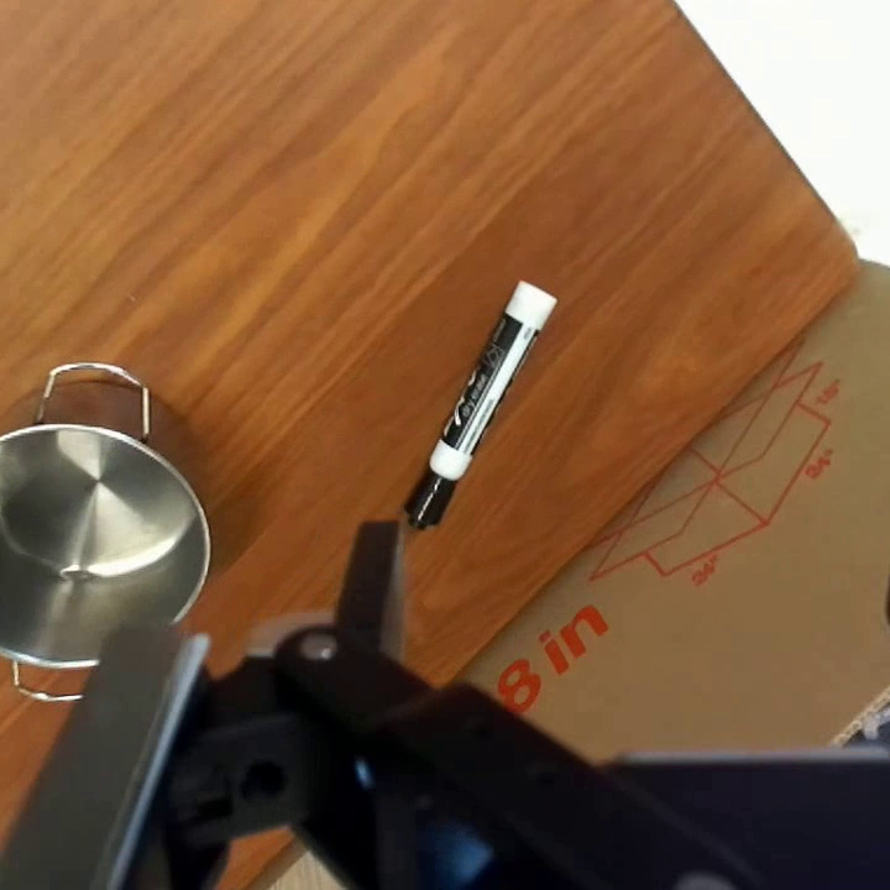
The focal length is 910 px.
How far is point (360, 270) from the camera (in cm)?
37.9
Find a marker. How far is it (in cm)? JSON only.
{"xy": [481, 393], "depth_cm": 40.0}
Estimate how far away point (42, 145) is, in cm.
33.7
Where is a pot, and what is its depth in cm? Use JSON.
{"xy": [63, 544], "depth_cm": 38.4}
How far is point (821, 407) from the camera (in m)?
0.398
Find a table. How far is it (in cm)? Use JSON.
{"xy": [260, 234], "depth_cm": 36.5}
